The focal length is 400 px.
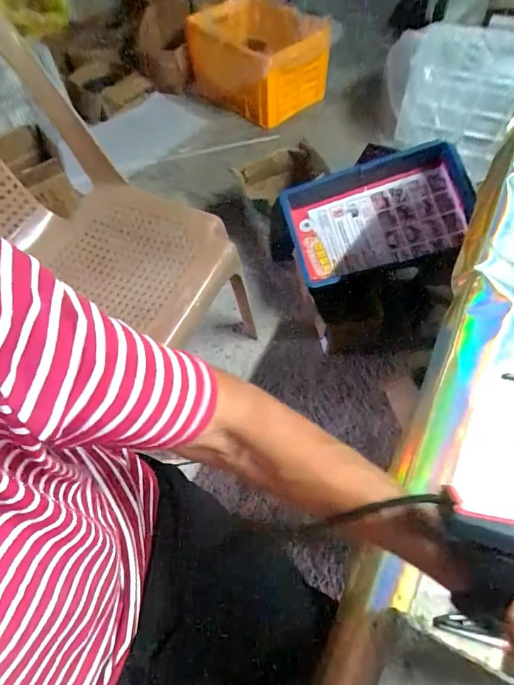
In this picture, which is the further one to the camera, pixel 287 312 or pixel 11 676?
pixel 287 312

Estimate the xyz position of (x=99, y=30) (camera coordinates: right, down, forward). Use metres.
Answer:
(-0.399, -0.794, 1.013)

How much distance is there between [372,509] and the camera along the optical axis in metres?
0.233

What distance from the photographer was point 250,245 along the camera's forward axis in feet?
3.553

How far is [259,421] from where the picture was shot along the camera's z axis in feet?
0.835

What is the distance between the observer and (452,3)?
1.400m

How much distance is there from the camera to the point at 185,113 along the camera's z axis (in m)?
1.300

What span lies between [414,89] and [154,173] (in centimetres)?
92.7

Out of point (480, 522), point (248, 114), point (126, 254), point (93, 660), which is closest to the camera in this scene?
point (480, 522)

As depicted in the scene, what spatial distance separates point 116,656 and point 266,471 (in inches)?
7.47

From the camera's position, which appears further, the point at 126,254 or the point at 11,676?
the point at 126,254

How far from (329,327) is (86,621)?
861 millimetres

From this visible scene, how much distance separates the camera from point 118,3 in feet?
2.779

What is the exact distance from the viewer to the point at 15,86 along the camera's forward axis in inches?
42.36

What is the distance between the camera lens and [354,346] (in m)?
1.023

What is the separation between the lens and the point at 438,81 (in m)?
1.174

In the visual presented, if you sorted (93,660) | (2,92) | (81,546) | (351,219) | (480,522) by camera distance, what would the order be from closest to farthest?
(480,522), (81,546), (93,660), (351,219), (2,92)

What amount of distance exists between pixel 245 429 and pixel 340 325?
813 millimetres

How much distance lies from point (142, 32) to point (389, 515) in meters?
0.966

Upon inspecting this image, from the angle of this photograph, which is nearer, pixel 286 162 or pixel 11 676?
pixel 11 676

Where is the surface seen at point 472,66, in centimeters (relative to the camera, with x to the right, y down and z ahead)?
(66.2, -85.0, 122.7)

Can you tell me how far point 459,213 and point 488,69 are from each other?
59.3cm

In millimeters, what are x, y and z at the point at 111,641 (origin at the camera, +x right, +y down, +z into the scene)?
(-106, 217, 290)
